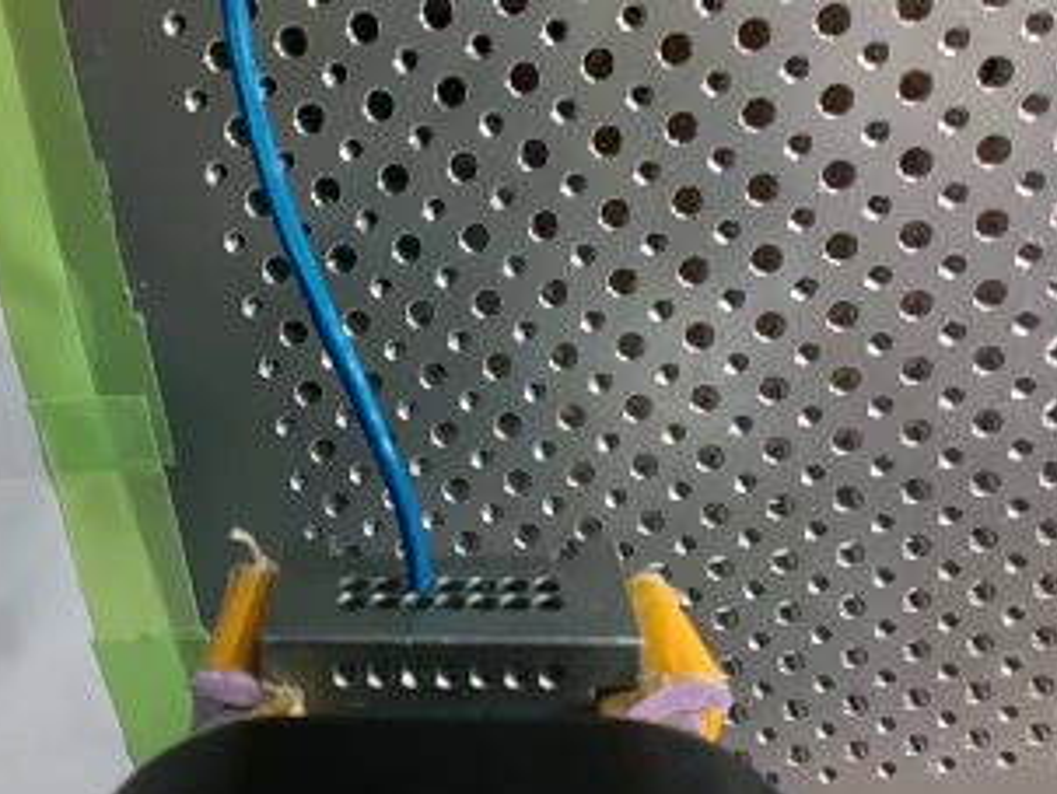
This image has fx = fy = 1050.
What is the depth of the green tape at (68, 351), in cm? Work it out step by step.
Physical size: about 3.9 cm
Opposite edges: (27, 382), (145, 349)
Size in the image = sqrt((145 - 27)^2 + (382 - 349)^2) = 123 px
Distance from the camera = focal length * physical size / size in the image = 1050 * 3.9 / 123 = 33.3 cm
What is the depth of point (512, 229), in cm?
30.0
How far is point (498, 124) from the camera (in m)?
0.291
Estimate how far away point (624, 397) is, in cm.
31.7
